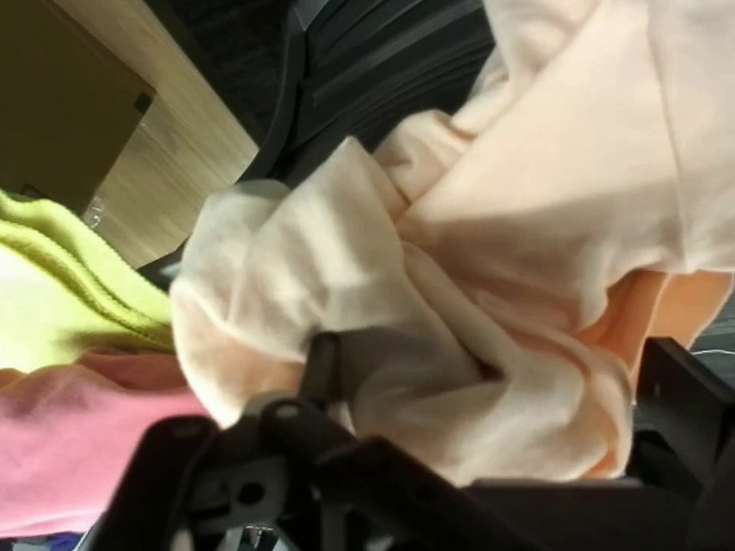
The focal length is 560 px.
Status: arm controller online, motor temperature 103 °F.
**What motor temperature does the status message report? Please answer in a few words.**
103 °F

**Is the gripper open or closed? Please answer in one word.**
Closed

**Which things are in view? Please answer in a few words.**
Peach, pink and yellow-green fabrics, black gripper

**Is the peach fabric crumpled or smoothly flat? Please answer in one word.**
Crumpled

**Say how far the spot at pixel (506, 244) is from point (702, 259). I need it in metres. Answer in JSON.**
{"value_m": 0.057}

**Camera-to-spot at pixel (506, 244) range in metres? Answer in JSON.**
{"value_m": 0.169}

